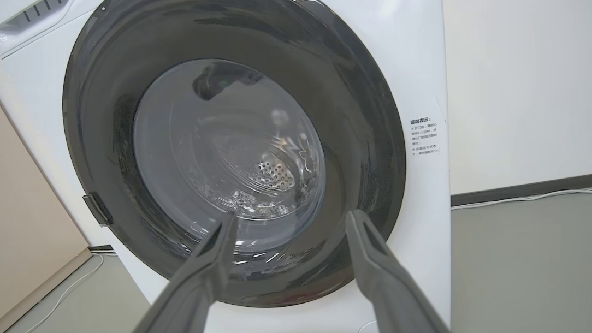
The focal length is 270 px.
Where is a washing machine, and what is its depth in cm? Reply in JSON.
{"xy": [235, 94], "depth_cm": 35.8}
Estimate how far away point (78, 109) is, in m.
0.37
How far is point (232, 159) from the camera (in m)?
0.42
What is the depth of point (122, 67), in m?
0.33
